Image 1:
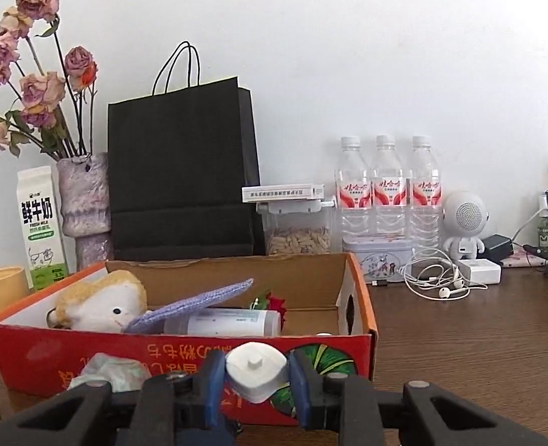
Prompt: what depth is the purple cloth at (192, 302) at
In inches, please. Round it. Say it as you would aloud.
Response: ten inches

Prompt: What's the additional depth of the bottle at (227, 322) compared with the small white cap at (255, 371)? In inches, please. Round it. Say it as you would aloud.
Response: five inches

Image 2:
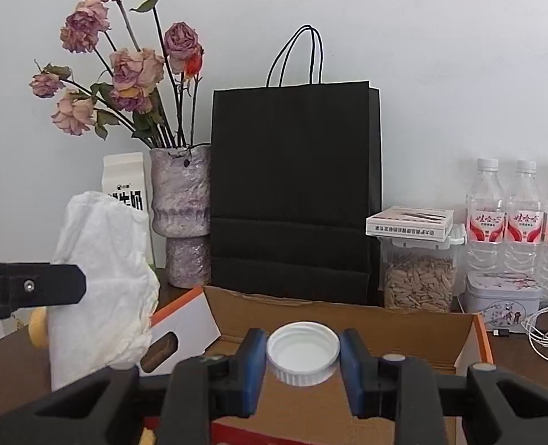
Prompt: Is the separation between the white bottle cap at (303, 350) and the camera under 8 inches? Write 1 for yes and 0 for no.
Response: 1

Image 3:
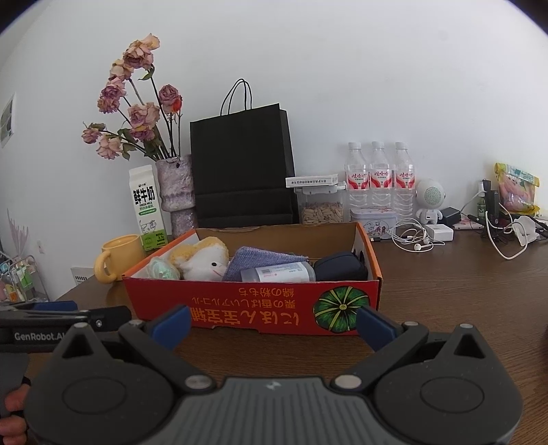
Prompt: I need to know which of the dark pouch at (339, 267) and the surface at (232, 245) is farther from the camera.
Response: the surface at (232, 245)

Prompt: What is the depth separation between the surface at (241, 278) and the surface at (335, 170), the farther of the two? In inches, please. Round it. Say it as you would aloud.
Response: fifteen inches

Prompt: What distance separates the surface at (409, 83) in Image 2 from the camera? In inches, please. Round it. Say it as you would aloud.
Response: twenty-four inches

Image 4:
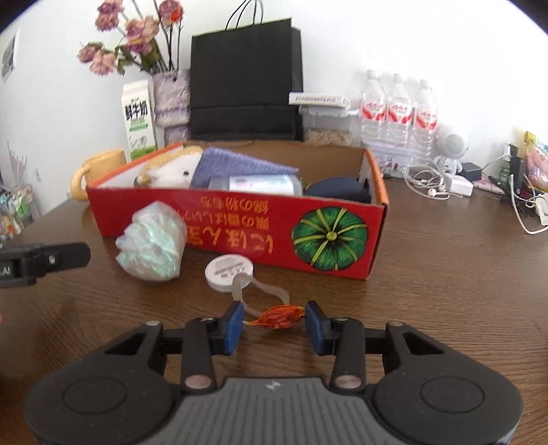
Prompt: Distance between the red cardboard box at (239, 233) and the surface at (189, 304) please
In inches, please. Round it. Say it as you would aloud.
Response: three inches

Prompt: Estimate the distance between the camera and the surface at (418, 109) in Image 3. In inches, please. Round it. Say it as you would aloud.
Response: twenty-one inches

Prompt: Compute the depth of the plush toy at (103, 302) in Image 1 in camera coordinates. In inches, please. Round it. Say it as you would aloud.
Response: twelve inches

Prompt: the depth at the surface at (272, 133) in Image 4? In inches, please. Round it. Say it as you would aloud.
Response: twenty inches

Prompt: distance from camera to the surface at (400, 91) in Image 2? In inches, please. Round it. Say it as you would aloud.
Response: twenty-four inches

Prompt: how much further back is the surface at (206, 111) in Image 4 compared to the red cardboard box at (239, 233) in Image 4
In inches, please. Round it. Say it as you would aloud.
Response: twelve inches

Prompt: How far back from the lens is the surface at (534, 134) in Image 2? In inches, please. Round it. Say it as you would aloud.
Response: twenty-one inches

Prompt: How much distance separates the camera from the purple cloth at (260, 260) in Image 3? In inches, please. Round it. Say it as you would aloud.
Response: twelve inches

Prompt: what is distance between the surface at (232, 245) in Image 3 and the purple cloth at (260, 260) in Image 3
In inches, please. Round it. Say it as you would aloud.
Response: nine inches

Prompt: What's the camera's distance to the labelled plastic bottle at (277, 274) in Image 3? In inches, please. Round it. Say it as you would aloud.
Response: eleven inches

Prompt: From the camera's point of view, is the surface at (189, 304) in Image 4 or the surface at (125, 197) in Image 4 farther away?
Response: the surface at (125, 197) in Image 4

